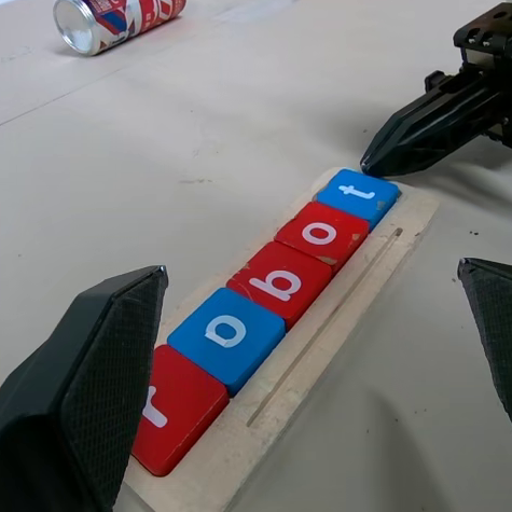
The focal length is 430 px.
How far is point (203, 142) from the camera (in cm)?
26.0
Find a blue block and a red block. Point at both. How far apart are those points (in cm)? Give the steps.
Blue block: pixel (230, 334), depth ≈ 14.8 cm
Red block: pixel (187, 398), depth ≈ 13.1 cm
Difference across the image ≈ 2.0 cm
Depth difference = 14.8 - 13.1 = 1.7 cm
Total distance = √(difference across the image² + depth difference²) = √(2.0² + 1.7²) = 2.6 cm
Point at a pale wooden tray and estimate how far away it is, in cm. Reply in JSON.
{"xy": [204, 484], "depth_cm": 11.8}
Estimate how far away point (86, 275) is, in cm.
18.5
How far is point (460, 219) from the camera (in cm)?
19.5
